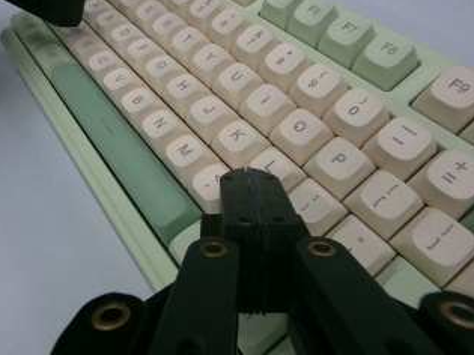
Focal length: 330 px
Question: Determine whether the green space bar at [170, 211] is narrower than 4 cm.
Answer: Yes

Question: the green space bar at [170, 211] or the keyboard at [194, 86] nearer to camera
Answer: green space bar

